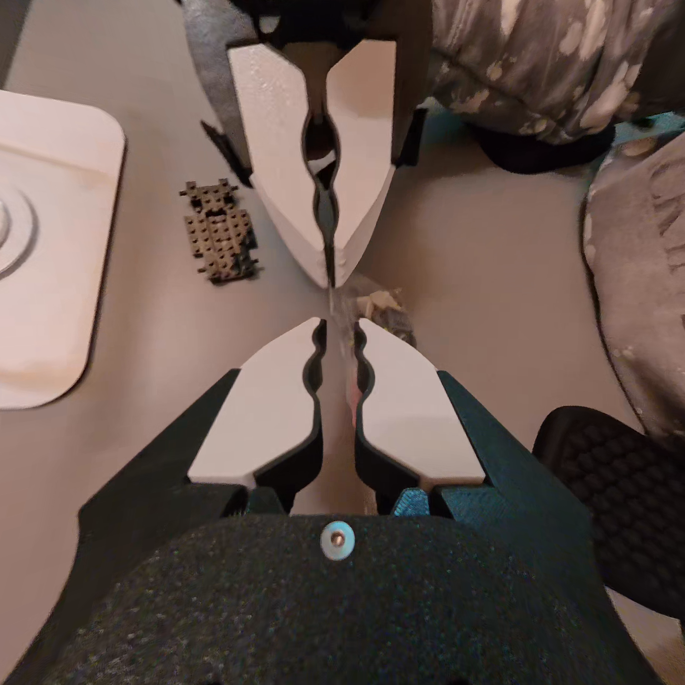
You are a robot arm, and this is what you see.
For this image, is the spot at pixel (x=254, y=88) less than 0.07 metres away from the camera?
No
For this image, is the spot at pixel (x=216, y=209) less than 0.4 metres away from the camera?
Yes
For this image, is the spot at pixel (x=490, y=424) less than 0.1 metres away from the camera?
Yes
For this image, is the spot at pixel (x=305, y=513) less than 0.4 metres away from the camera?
Yes
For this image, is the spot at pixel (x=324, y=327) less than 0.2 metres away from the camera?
Yes
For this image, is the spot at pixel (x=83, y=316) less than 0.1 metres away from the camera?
No
